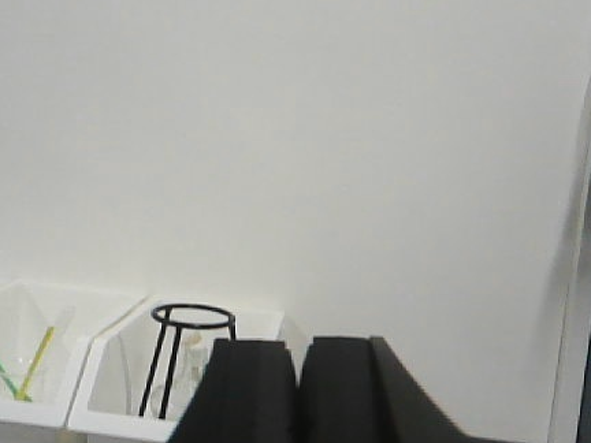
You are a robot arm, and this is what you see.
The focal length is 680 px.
How far back from the lens is the spot at (x=30, y=438)? (Unit: inches)
About 22.6 in from the camera.

distance the spot at (x=238, y=439) and the spot at (x=304, y=122)
(Unit: inches)
Best guess: 27.1 in.

camera to the spot at (x=238, y=439) longer than camera to the spot at (x=449, y=324)?
Nope

In this picture, how far from the camera is the spot at (x=448, y=192)? (Unit: inches)
It's about 29.9 in away.

Between the spot at (x=578, y=101) and the spot at (x=449, y=324), how far is it? (Unit: inches)
It's about 11.2 in.

Check whether the distance from the camera to the spot at (x=578, y=101) exceeds 40 in.
Nope

